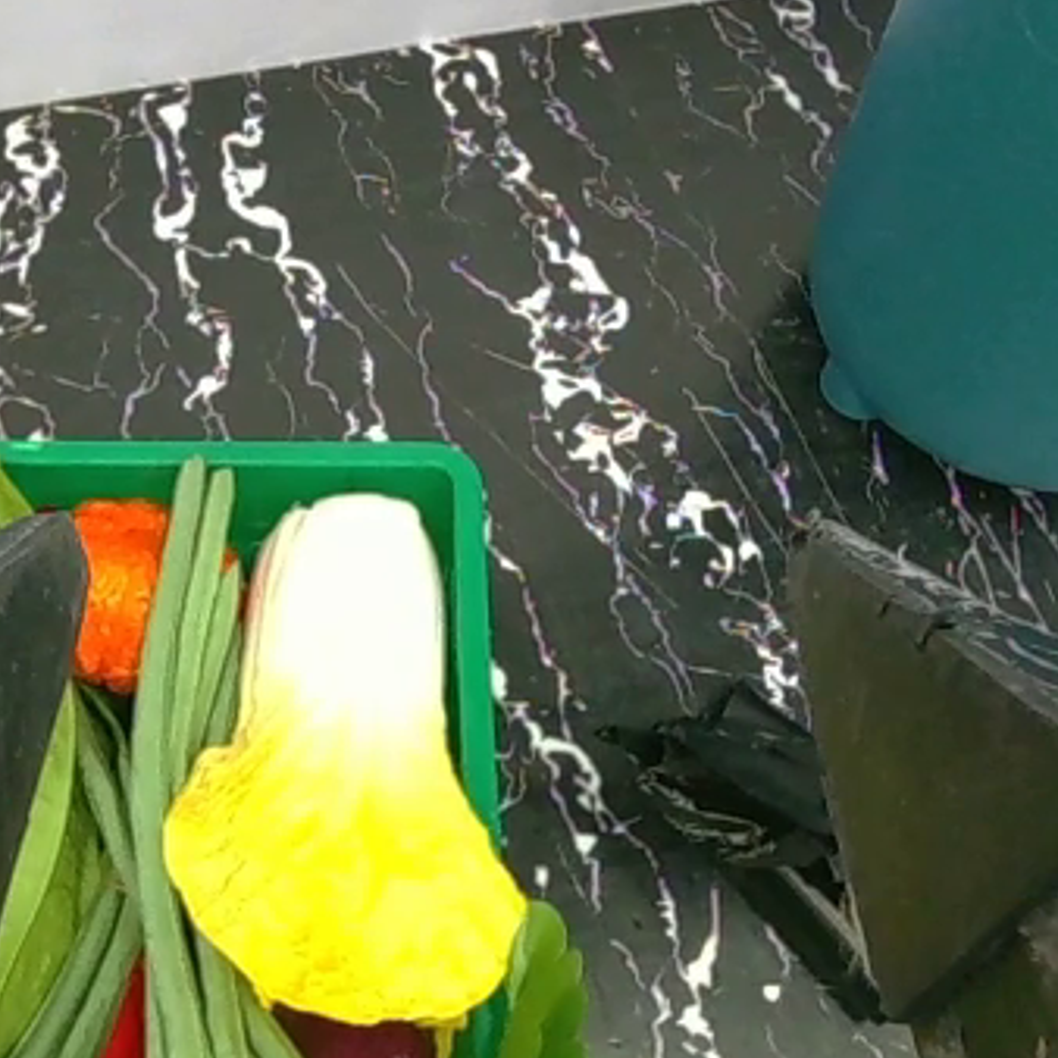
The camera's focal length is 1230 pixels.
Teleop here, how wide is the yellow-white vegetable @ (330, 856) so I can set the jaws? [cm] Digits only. 9.1
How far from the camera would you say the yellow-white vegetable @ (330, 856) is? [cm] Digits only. 34.9
